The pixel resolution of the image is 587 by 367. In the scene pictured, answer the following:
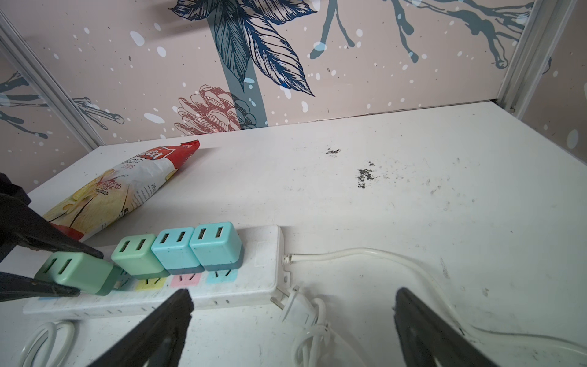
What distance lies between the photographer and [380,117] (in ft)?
1.564

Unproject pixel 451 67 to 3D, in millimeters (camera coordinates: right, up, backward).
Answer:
(350, 232, -453)

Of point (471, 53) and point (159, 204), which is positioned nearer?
point (159, 204)

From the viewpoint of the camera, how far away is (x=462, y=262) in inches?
8.41

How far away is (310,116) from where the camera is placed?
1.857ft

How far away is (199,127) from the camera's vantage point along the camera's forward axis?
642 mm

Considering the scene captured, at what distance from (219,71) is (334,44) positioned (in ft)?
0.981

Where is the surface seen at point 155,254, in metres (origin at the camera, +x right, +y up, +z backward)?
(-0.141, -0.072, -0.212)

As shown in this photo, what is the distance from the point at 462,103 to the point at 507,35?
12.9 centimetres

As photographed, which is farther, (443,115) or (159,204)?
(443,115)

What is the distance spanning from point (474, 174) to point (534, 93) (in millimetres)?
298

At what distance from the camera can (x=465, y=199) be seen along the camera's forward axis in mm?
269

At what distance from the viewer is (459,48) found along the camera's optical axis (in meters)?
0.431

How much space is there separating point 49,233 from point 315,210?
0.276m

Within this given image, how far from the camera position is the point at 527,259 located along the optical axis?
0.204 m

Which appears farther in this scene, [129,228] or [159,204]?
[159,204]

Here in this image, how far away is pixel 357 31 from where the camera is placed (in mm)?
447

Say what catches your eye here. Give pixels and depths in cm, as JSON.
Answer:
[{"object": "held plug", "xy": [78, 272], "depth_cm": 18.1}]
